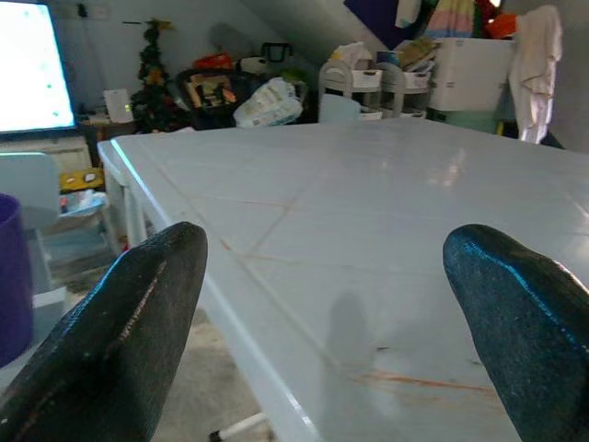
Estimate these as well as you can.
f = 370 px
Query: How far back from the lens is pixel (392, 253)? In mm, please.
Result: Close to 304 mm.
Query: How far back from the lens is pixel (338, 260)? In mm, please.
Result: Close to 292 mm.
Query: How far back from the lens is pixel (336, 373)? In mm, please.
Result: Close to 190 mm.
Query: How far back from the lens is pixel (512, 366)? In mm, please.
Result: Close to 74 mm.
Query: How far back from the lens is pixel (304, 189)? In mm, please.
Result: Close to 425 mm.
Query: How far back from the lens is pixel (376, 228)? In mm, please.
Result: Close to 343 mm.
